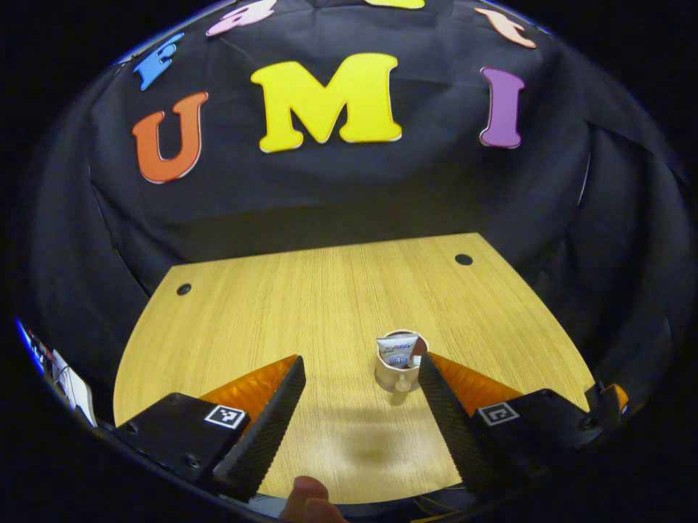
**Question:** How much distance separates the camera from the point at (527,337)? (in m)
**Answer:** It's roughly 0.334 m from the lens.

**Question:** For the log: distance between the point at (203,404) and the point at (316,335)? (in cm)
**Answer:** Straight line: 34.1 cm.

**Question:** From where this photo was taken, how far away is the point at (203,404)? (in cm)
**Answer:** About 6.5 cm from the camera.

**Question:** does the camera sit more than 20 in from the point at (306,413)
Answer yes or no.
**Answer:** No

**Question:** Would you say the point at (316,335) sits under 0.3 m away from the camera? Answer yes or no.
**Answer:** No

